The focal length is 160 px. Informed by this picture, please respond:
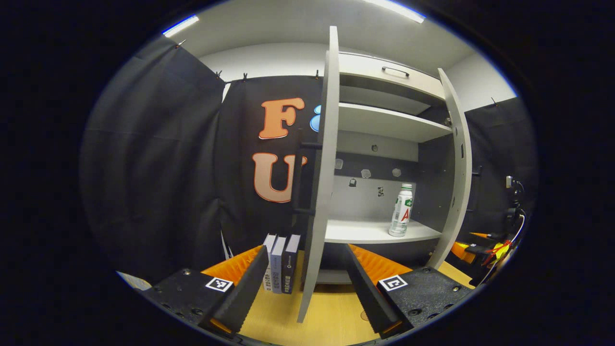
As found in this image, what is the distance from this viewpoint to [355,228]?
0.497 meters

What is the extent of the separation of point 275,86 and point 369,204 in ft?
3.380

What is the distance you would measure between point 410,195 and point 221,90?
1.289m

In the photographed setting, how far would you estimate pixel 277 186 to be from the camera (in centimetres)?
87.2

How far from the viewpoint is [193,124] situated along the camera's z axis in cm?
62.3

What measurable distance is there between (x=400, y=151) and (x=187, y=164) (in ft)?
3.530

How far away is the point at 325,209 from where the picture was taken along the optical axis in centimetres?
16.8

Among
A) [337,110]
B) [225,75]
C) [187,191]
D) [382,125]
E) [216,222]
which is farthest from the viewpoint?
[225,75]

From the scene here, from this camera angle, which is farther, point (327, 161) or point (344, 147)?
point (344, 147)

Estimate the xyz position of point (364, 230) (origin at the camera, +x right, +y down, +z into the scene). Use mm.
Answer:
(204, 219, 482)

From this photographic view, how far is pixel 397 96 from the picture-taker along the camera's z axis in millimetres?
486

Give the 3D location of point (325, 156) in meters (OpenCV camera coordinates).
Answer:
(0.021, -0.024, 0.166)

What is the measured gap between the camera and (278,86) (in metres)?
0.889

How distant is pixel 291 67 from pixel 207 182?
3.586ft

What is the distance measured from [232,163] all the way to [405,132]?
3.069 feet

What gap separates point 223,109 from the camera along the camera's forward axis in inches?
33.10

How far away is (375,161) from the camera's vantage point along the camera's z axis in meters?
0.665

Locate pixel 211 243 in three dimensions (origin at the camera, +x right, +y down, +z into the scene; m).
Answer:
(-0.581, 0.471, 0.716)

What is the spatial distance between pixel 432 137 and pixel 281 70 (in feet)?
3.635

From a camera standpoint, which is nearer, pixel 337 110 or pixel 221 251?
pixel 337 110

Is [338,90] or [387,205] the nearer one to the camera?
[338,90]

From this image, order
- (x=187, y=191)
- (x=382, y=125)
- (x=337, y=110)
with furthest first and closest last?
1. (x=187, y=191)
2. (x=382, y=125)
3. (x=337, y=110)

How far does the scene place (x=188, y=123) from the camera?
586mm
